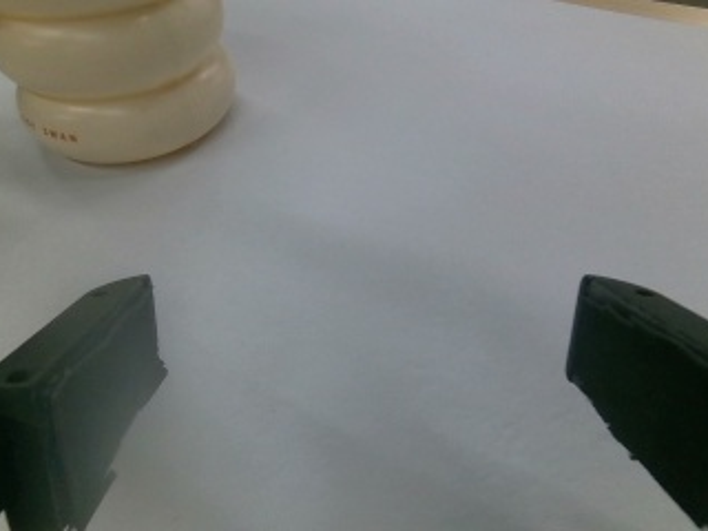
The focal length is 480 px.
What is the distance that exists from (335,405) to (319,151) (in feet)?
0.418

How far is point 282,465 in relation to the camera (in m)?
0.126

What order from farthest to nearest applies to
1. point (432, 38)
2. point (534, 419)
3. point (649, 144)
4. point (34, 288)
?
point (432, 38), point (649, 144), point (34, 288), point (534, 419)

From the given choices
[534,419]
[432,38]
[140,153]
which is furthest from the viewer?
[432,38]

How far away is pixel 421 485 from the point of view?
0.124 meters

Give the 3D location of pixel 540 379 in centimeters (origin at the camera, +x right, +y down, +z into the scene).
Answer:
(5.5, 3.4, 14.6)

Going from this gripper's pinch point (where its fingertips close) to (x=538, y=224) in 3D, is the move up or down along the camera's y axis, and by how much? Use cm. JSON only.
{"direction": "up", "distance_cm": 2.2}

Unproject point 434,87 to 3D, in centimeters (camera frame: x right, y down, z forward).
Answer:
(4.4, -9.7, 26.5)

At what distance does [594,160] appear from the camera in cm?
22.0

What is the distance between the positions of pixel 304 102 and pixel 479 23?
0.149 m

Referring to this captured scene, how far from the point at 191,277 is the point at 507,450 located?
0.116 meters

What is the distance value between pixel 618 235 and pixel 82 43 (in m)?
0.213

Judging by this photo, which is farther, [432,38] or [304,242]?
[432,38]

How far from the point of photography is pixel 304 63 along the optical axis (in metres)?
0.287

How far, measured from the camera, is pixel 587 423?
0.448ft

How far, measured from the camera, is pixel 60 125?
0.631ft

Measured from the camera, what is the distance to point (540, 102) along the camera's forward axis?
253 millimetres

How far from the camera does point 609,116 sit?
0.244 m

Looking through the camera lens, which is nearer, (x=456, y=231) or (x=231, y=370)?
(x=231, y=370)

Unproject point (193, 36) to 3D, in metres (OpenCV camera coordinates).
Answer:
(-0.066, -0.094, 0.193)

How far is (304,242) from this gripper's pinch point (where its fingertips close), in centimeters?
7.5

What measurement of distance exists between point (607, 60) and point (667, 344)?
0.268m

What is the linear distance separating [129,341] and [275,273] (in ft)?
0.328

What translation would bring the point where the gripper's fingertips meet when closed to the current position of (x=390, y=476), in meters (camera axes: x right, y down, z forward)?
(0.009, 0.048, 0.013)

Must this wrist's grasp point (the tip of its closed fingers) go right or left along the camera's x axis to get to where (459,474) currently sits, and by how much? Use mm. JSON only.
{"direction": "right", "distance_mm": 26}

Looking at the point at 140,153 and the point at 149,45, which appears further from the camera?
the point at 140,153

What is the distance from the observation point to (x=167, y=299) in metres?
0.163
